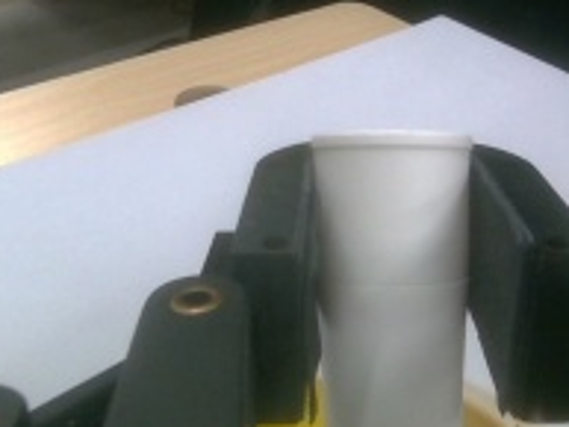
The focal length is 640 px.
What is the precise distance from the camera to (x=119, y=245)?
0.980 feet

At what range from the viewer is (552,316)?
0.074 m

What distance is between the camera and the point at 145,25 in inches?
78.07

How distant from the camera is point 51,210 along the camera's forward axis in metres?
0.312

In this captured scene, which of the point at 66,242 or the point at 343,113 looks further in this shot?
the point at 343,113

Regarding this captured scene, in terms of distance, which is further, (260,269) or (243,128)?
(243,128)

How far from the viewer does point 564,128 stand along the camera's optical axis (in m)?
0.431

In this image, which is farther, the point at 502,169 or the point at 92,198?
the point at 92,198

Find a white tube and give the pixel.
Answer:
(390, 293)

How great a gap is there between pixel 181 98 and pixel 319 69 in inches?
3.95

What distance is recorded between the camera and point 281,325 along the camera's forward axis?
2.98 inches

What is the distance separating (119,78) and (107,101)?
34 mm

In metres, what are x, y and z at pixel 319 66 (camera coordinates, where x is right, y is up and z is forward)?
(0.026, 0.107, 0.457)

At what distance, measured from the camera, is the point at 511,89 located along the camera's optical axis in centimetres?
46.5

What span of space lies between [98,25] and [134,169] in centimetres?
175.8

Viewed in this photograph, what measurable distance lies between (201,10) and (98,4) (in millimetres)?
626

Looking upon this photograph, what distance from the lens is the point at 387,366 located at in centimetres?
9.5

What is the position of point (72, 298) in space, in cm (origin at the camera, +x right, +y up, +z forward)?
(-8.7, -3.5, 27.3)
